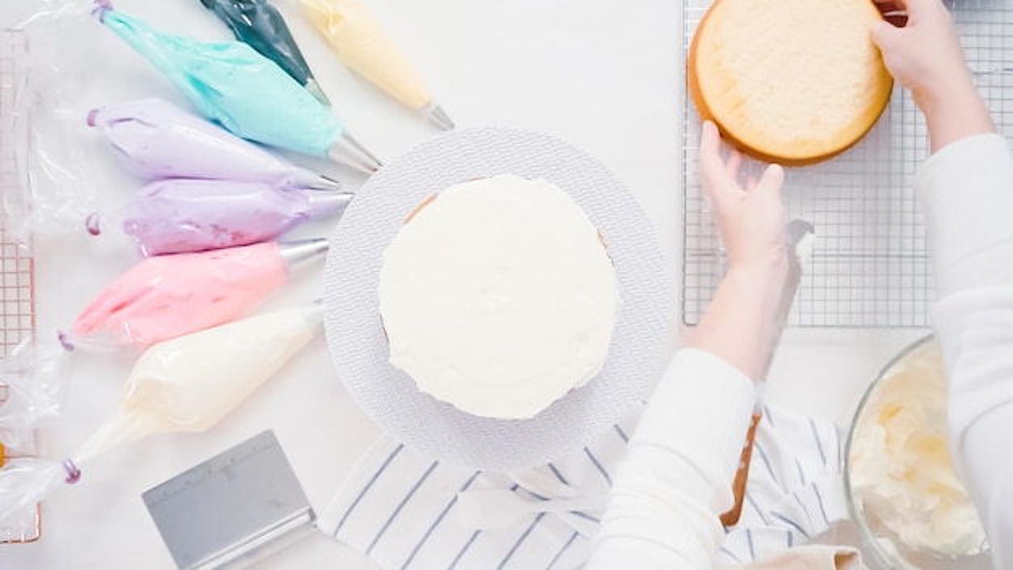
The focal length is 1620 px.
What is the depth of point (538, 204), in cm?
115.2
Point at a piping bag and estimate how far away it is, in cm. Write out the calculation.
Position in the image: (186, 293)
Opposite edges: (60, 336), (326, 245)
Apparent size = sqrt((326 - 60)^2 + (336 - 245)^2) = 281 px
Actual size ≈ 21.5 cm
Distance = focal length * actual size / apparent size = 1620 * 21.5 / 281 = 124.0 cm
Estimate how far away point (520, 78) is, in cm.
129.0
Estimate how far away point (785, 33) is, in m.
1.238
